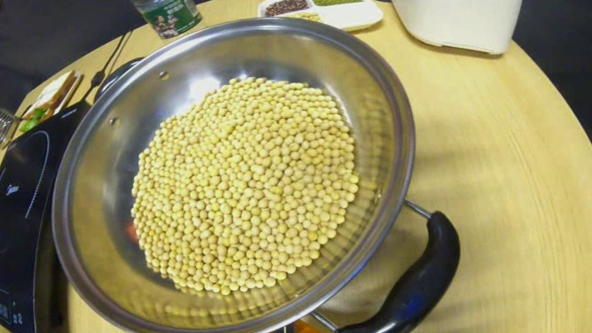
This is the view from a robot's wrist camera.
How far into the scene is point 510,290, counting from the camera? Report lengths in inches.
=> 5.3 in
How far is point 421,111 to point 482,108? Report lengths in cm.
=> 6.5 cm
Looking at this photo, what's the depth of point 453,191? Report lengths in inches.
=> 7.2 in
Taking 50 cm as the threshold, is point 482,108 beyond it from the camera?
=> no
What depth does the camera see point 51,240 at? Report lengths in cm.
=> 20.3 cm
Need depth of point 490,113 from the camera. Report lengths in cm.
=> 21.5 cm
